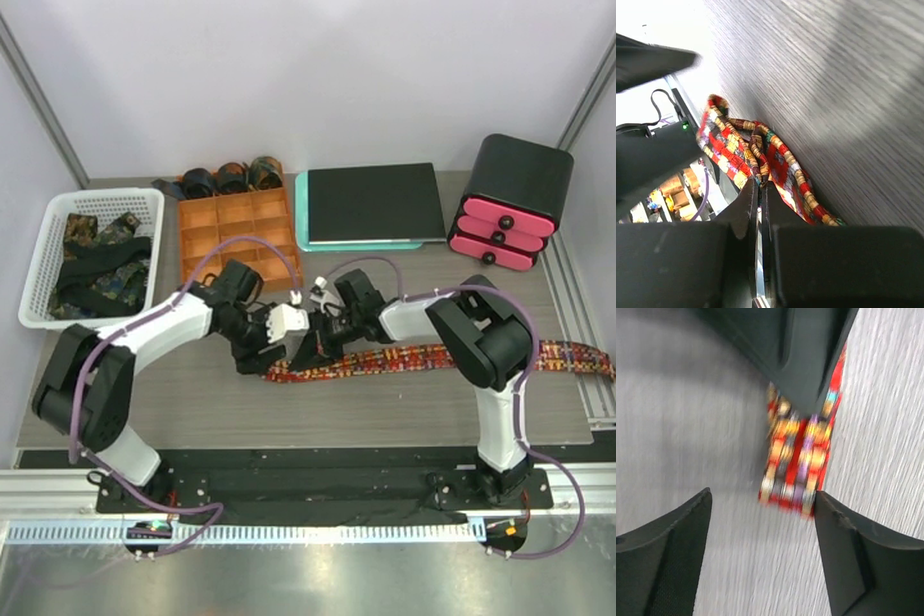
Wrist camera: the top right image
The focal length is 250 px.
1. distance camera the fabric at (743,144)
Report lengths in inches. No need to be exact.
around 6 inches
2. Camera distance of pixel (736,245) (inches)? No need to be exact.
around 2 inches
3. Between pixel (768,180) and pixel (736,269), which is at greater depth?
pixel (768,180)
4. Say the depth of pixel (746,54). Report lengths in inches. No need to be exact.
around 5 inches
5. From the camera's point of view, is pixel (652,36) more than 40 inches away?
no
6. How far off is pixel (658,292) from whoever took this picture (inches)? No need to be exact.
around 1 inch
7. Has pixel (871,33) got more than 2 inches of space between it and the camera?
yes
